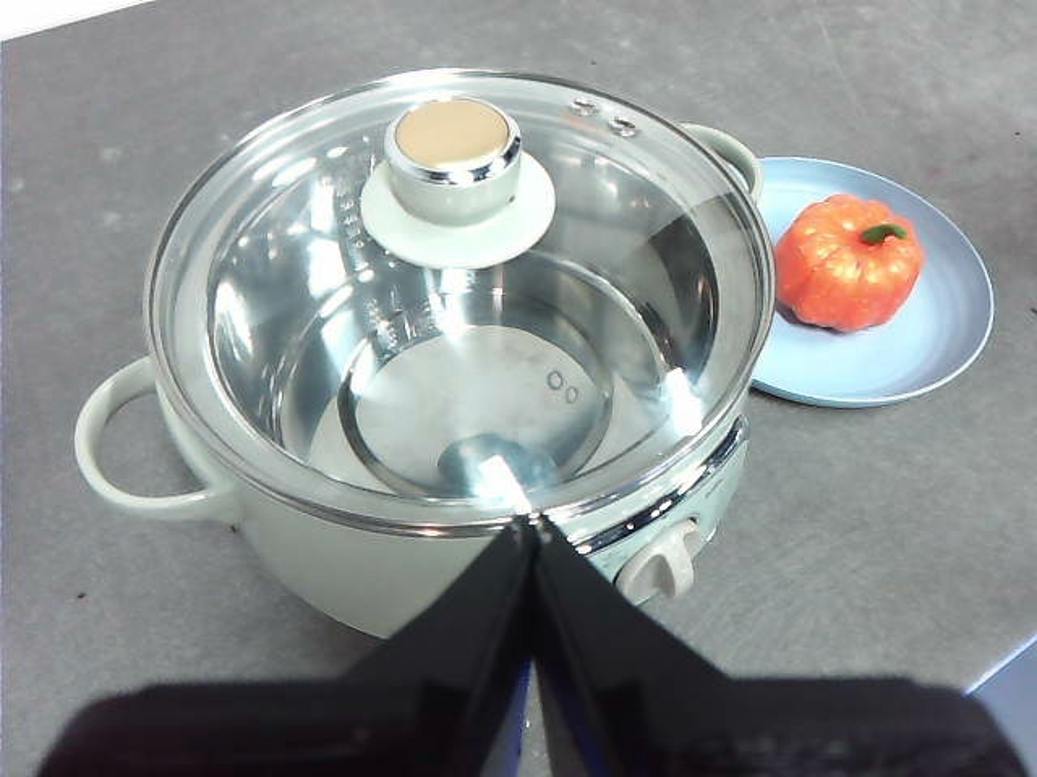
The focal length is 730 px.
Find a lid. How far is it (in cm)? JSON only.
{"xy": [524, 356], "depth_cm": 38.8}
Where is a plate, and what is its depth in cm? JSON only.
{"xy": [891, 363], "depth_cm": 43.0}
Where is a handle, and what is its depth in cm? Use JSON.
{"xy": [211, 502], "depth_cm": 25.2}
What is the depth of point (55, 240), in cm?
49.1
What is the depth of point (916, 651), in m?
0.343
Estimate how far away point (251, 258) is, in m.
0.326
